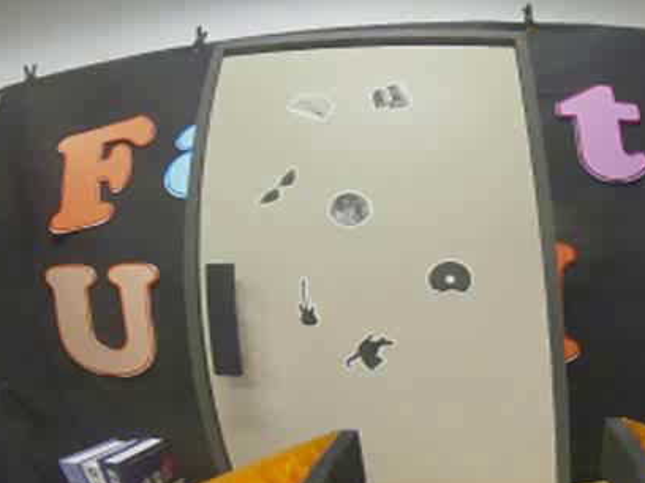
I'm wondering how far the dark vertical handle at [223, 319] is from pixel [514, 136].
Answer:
43.6cm
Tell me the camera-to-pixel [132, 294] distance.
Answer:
107.7cm
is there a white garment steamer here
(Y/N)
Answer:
N
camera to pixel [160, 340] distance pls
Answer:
105.4cm
